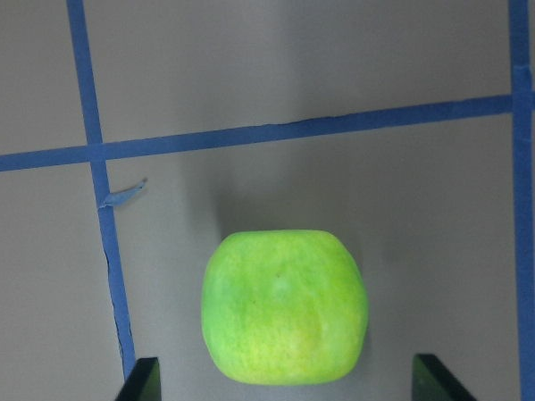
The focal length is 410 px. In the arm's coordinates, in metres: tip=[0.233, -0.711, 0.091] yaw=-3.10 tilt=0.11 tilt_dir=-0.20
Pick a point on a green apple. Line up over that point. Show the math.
Green apple: at (283, 306)
Spot straight below the gripper: (284, 349)
Gap right in the picture ≈ 0.000 m
Gap up in the picture ≈ 0.017 m
Picture right, in the arm's axes = (cos(yaw), sin(yaw)) = (cos(-3.10), sin(-3.10)) = (-0.999, -0.042)
Picture up, in the arm's axes = (-sin(yaw), cos(yaw)) = (0.042, -0.999)
Move = gap right × picture right + gap up × picture up = 0.000 × (-0.999, -0.042) + 0.017 × (0.042, -0.999) = (0.001, -0.017) m
Goal = tip + move = (0.233, -0.711) + (0.001, -0.017) = (0.234, -0.728) m
Distance to move = √(0.001² + (-0.017)²) = 0.017 m
Already lined up (within 0.02 m)? 0.017 < 0.02, so yes
